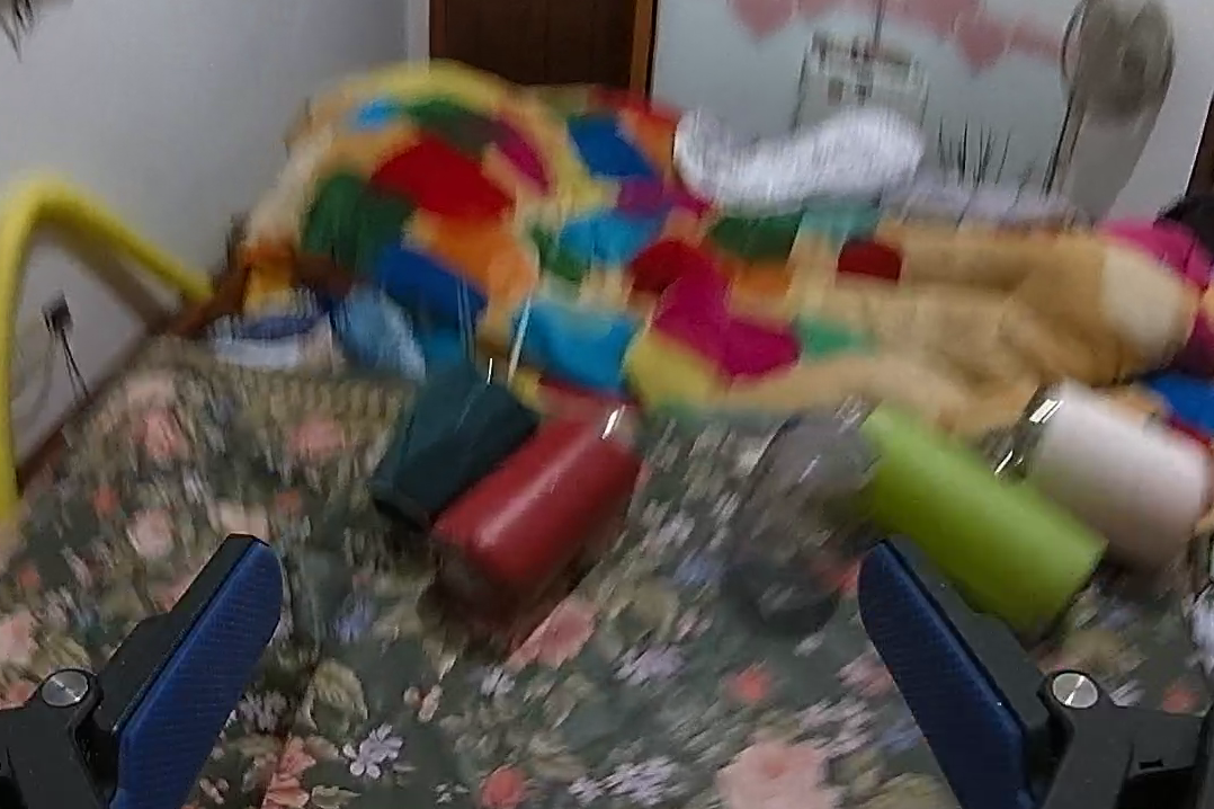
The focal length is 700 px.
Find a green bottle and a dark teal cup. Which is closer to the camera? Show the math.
Green bottle: at (981, 533), depth ≈ 30.5 cm
Dark teal cup: at (452, 437), depth ≈ 35.1 cm
Compare the depths: 30.5 < 35.1
Closer: green bottle
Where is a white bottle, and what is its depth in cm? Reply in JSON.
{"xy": [1127, 471], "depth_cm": 30.6}
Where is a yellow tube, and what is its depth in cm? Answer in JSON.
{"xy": [7, 308], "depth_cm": 89.2}
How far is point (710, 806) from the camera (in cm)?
24.4
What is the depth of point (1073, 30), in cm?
129.7
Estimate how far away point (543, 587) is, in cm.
32.7
